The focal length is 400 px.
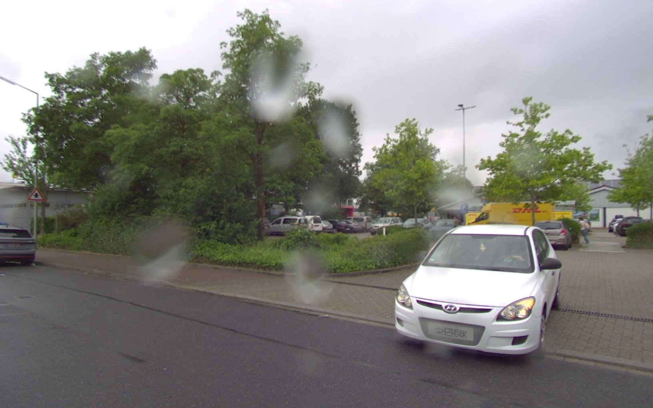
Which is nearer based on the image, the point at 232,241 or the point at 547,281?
the point at 547,281

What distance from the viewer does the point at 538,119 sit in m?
26.1

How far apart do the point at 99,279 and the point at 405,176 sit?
20.5 meters

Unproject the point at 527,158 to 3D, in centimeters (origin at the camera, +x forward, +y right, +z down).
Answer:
(2397, 1167, -258)

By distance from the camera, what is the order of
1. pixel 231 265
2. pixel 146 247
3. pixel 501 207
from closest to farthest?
pixel 231 265 < pixel 146 247 < pixel 501 207

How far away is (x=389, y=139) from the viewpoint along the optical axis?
101 ft

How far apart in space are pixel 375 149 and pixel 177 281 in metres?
21.8

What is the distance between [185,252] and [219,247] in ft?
4.49

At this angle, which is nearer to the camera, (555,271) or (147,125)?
(555,271)

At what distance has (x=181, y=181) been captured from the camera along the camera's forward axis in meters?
15.8

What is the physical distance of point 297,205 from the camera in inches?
1682

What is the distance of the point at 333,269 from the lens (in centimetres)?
1049

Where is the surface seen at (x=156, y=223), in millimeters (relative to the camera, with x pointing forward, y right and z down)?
(14795, -6440, 720)

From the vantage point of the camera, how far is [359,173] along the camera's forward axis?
54049mm

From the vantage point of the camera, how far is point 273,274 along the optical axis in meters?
10.9

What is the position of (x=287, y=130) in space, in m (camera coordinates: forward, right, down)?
(14.63, -1.43, -2.62)

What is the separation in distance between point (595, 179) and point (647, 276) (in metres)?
17.7

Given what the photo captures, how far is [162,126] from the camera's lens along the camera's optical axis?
52.0 feet

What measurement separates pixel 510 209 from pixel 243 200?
26372 mm

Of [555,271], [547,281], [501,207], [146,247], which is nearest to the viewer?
[547,281]

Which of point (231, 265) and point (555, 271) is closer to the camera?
point (555, 271)

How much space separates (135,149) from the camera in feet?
50.1

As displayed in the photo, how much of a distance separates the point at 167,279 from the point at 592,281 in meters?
10.4
